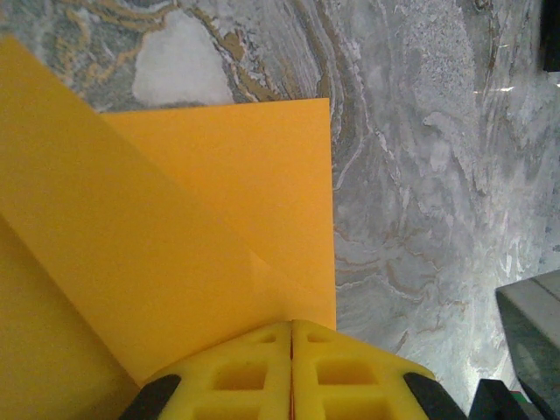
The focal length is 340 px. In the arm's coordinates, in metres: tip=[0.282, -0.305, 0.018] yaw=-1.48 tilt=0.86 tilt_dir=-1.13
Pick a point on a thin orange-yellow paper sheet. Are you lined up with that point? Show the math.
Thin orange-yellow paper sheet: pixel (171, 267)
Spot straight below the gripper: (285, 337)
Gap right in the image: about -0.032 m
Gap up in the image: about 0.029 m
Image right, in the arm's axes = (cos(yaw), sin(yaw)) = (cos(-1.48), sin(-1.48)) = (0.091, -0.996)
Image up, in the arm's axes = (-sin(yaw), cos(yaw)) = (0.996, 0.091)
Move = gap right * image right + gap up * image up = -0.032 * (0.091, -0.996) + 0.029 * (0.996, 0.091) = (0.026, 0.035) m
Goal = tip + move = (0.282, -0.305) + (0.026, 0.035) = (0.308, -0.270) m
Length of the move = sqrt(0.026^2 + 0.035^2) = 0.044 m
Lined up (within 0.02 m)? 0.044 >= 0.02, so no
